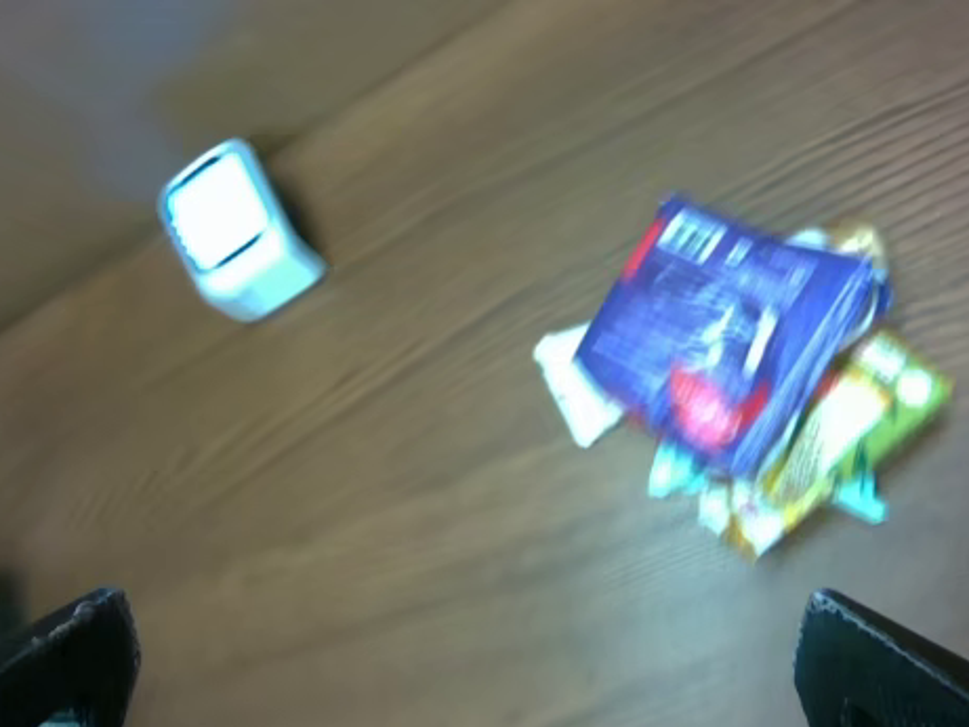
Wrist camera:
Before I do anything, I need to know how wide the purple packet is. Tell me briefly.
It's about 4.7 inches across.
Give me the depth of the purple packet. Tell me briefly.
Its depth is about 13.7 inches.
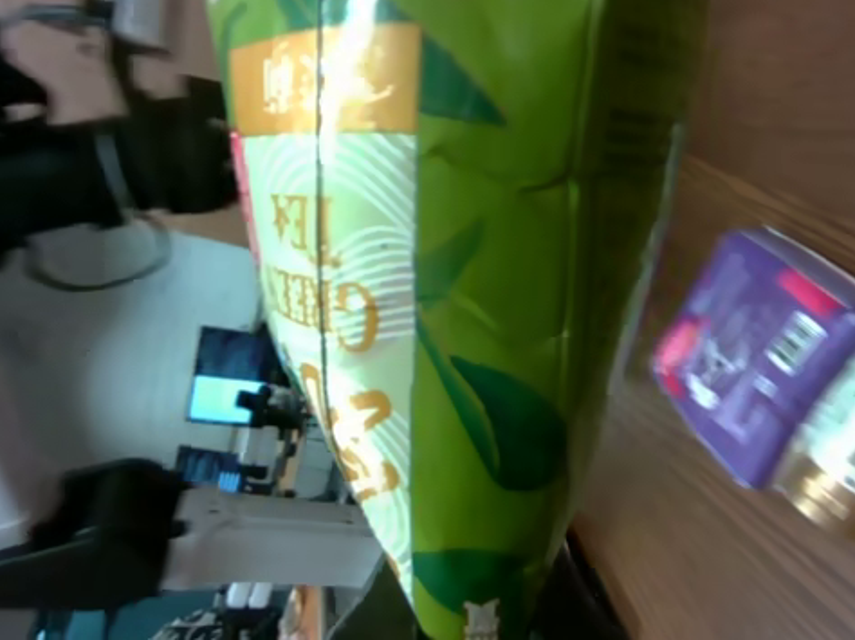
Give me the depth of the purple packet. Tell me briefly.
Its depth is about 13.6 inches.
